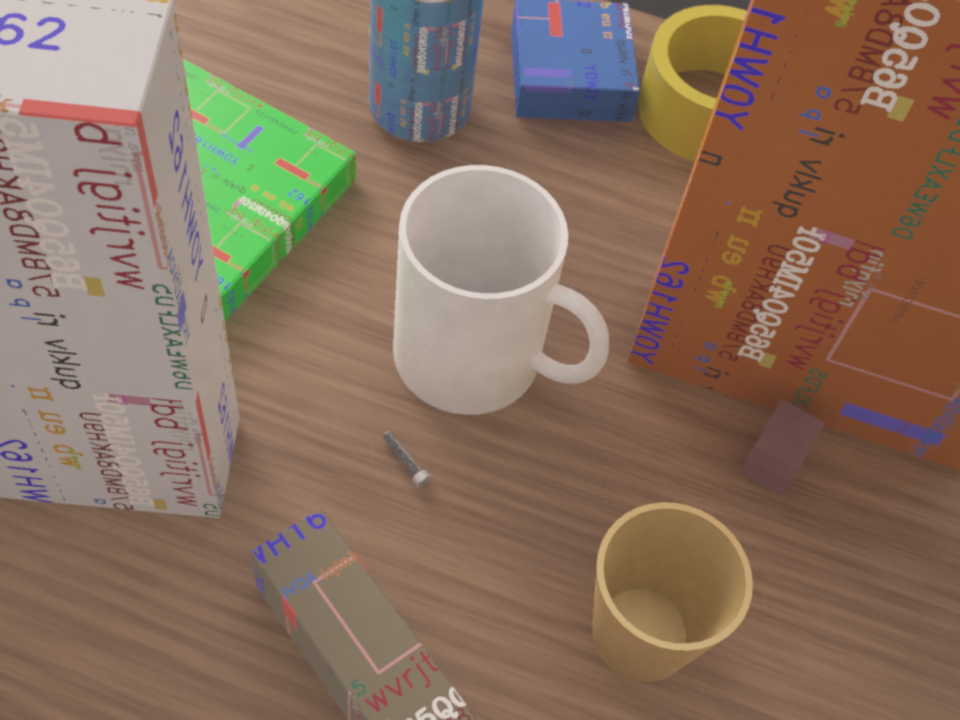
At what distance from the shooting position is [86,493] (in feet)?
2.03

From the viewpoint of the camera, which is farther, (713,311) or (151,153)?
(713,311)

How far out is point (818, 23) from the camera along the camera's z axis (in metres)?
0.48

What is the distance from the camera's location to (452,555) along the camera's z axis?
0.64 m

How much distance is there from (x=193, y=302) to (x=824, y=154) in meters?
0.28

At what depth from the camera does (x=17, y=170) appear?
0.41 meters

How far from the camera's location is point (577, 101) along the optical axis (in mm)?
790

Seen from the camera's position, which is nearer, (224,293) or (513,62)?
(224,293)

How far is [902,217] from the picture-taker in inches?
21.64

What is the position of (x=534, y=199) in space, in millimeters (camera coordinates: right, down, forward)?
(28, -82, 633)

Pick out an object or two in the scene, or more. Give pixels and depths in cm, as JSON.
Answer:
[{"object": "cup", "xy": [666, 590], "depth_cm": 62.3}, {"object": "bolt", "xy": [407, 461], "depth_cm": 65.4}]

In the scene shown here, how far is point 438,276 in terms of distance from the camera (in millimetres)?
700

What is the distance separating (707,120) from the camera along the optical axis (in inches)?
30.06

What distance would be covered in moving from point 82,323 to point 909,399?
41.8cm

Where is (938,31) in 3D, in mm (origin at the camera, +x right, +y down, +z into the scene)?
(174, -124, 468)

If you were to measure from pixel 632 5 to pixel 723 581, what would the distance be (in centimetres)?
159.3

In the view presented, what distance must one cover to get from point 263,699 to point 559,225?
0.27 metres
